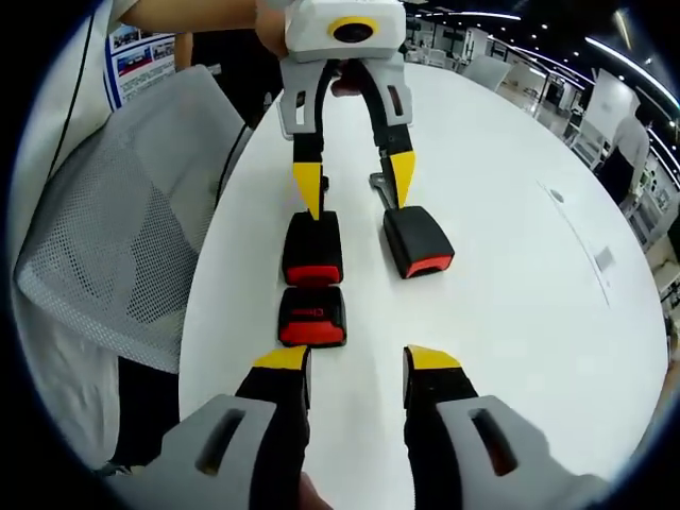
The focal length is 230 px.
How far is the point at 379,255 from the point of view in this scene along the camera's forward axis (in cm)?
22.2

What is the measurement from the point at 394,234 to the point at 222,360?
191 mm

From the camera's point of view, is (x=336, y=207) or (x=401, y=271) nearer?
(x=401, y=271)

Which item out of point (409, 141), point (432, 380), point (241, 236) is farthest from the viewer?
point (241, 236)

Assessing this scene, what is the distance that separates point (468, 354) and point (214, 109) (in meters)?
0.50

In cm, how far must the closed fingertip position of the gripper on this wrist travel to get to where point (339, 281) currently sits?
7.4

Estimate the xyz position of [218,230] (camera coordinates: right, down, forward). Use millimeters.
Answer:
(-151, -28, 236)

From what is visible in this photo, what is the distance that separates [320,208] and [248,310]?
0.11 metres

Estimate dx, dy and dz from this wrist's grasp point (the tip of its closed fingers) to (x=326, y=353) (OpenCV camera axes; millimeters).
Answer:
(-20, 17, 40)

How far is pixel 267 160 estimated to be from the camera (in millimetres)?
318

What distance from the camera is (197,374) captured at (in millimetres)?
143

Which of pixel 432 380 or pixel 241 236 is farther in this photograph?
pixel 241 236

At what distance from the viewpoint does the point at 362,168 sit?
310mm

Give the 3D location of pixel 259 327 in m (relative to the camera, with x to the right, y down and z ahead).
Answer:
(-0.074, 0.063, 0.174)

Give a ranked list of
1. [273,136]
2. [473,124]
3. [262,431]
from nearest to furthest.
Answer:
[262,431] < [273,136] < [473,124]

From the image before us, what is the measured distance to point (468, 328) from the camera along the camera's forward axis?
0.585ft

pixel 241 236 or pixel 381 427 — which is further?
pixel 241 236

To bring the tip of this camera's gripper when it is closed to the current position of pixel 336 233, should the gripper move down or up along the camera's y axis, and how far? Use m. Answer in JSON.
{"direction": "up", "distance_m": 0.080}

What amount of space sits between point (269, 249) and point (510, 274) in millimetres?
273

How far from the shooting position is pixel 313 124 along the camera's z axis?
141 mm

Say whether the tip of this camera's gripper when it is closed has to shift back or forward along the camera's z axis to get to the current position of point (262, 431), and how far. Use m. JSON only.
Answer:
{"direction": "back", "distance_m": 0.079}

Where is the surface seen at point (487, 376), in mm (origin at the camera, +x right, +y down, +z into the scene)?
(125, 109, 150)

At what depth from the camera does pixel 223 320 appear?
17.5cm

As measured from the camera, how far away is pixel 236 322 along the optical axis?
17.5 centimetres

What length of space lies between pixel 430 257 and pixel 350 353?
10.4 cm

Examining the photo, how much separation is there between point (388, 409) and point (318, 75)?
9.88 inches

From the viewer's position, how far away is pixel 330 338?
0.15 metres
